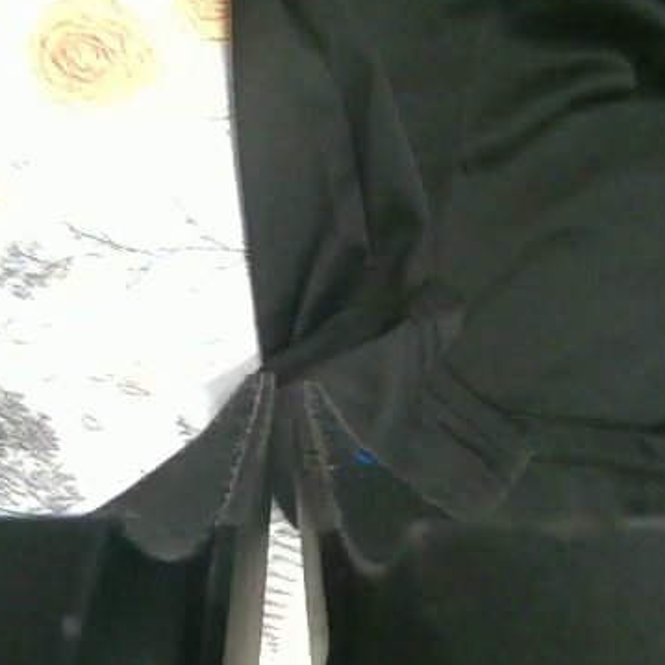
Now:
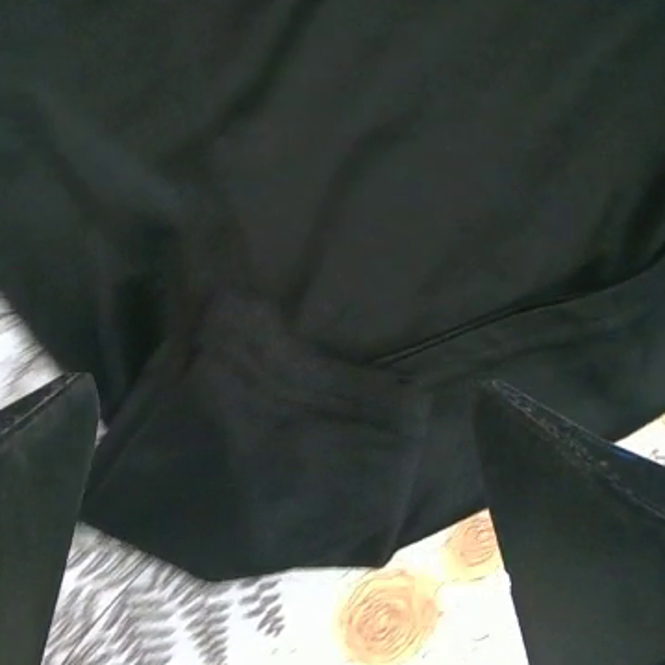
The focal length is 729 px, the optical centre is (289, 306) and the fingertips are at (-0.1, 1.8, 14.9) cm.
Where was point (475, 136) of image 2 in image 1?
[635, 271]
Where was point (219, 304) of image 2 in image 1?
[430, 292]
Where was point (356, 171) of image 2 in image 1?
[545, 250]
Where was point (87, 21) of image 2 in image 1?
[419, 42]
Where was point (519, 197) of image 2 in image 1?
[646, 336]
